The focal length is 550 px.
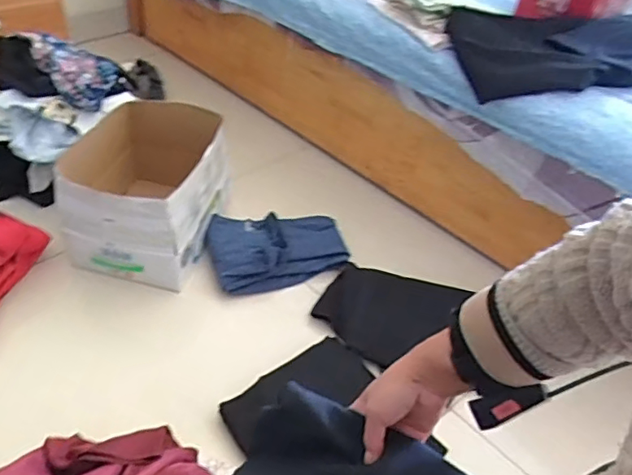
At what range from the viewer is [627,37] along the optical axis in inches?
43.07

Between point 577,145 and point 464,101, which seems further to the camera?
point 464,101

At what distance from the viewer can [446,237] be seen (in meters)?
1.370

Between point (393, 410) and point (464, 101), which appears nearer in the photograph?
point (393, 410)

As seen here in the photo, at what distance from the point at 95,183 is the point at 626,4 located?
1.306 meters

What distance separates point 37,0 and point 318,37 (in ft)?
2.691

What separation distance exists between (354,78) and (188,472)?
1.027 metres

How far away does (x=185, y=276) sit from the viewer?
3.848 feet

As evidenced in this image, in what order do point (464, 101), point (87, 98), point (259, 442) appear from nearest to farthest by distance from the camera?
point (259, 442), point (464, 101), point (87, 98)

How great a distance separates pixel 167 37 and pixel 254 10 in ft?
2.035

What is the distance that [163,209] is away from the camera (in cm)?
104.2

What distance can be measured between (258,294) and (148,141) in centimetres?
47.3

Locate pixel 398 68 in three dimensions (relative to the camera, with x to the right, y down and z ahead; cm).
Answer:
(17.9, -37.4, 126.0)

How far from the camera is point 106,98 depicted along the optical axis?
1.354m

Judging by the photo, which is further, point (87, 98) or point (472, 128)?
point (87, 98)

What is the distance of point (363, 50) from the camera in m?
1.331

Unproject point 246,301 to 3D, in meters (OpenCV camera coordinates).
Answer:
(-0.152, 0.139, 1.203)

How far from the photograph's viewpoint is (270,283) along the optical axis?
1.228 m

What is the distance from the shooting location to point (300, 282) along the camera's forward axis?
1.254 meters

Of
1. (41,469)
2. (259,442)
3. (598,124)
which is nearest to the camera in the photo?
(259,442)

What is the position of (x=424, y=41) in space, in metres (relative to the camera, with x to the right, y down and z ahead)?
(0.231, -0.417, 1.225)

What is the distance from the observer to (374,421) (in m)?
0.572

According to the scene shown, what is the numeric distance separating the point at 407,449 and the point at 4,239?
3.074 feet
